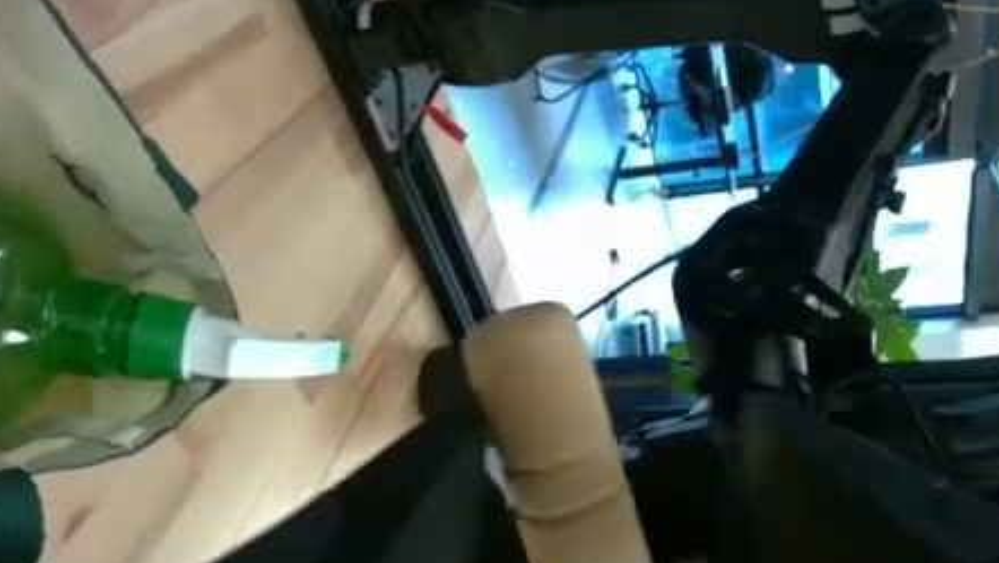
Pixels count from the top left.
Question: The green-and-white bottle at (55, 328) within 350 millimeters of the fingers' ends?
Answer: yep

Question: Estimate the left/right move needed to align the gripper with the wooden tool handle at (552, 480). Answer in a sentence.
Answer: Measured left/right from the fingertips, the wooden tool handle at (552, 480) sits 0.5 inches to the left.

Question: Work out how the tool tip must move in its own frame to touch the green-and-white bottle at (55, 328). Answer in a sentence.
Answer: The hand-frame displacement from the fingertips to the green-and-white bottle at (55, 328) is 7.2 inches to the left, 1.5 inches down and 5.2 inches forward.

